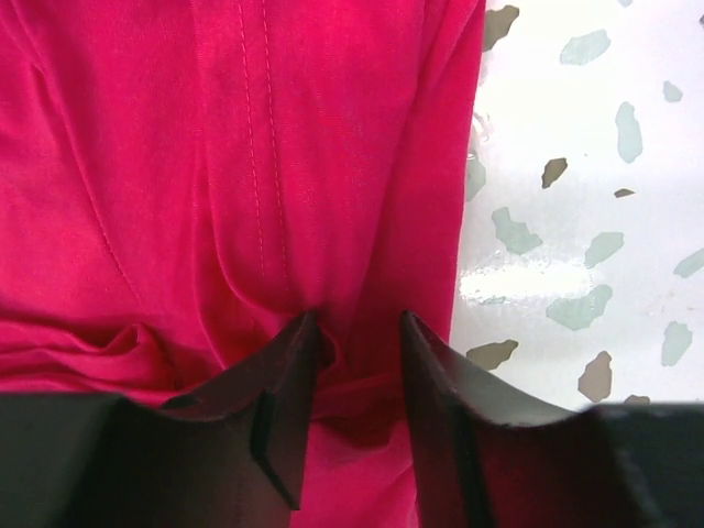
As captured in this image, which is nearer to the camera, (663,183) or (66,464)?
(66,464)

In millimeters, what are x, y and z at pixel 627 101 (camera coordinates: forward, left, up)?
(128, -80, 51)

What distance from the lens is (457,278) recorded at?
0.150 meters

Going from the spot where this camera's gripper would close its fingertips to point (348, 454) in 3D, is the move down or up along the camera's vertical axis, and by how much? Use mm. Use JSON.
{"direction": "down", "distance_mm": 47}

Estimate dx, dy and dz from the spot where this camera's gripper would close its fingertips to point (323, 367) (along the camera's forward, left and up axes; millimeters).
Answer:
(1, 11, -16)

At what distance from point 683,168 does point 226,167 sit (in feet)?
0.462

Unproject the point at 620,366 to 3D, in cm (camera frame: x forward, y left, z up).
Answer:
(15.5, -9.4, -3.5)

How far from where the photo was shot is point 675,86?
0.413ft

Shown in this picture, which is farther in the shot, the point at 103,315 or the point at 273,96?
the point at 103,315

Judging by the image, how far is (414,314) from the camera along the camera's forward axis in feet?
0.457

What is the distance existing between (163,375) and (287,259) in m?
0.062

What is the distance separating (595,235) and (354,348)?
0.292ft

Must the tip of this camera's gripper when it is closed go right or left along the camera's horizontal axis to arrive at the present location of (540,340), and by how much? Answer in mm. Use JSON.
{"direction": "right", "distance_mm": 66}

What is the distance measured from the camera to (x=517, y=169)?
13.7cm

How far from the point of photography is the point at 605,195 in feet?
0.450

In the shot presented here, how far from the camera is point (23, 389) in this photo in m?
0.147

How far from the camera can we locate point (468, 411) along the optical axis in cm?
6.6

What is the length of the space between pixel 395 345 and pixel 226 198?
0.075m

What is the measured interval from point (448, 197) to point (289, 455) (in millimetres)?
87

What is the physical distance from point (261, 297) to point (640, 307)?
0.425 ft

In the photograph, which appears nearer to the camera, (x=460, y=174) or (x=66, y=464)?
(x=66, y=464)

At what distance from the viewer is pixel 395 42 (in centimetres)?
11.5

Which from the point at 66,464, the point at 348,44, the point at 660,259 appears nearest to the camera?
the point at 66,464

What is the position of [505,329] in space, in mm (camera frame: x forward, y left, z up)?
(154, -52, -21)

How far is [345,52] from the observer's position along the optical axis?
118 millimetres

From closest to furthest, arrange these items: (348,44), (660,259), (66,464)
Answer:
(66,464), (348,44), (660,259)

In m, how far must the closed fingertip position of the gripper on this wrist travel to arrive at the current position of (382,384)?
0.024
